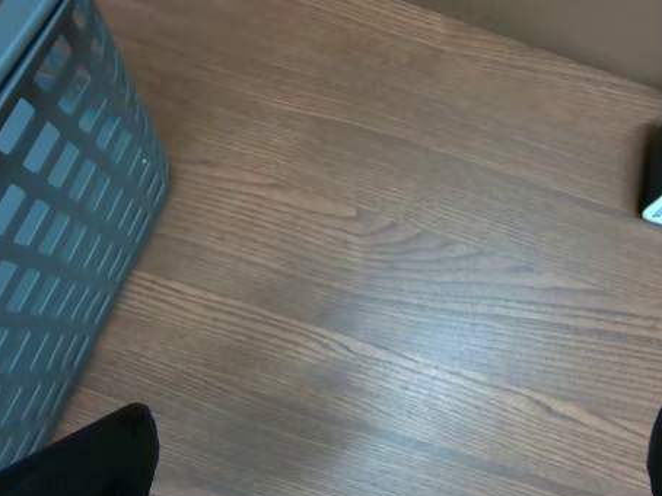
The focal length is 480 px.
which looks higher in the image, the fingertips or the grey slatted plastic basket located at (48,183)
The grey slatted plastic basket located at (48,183).
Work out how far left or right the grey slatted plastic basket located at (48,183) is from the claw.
Left by 19.0 cm.
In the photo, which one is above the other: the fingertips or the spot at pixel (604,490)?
The fingertips.
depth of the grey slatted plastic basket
Around 25.7 cm.
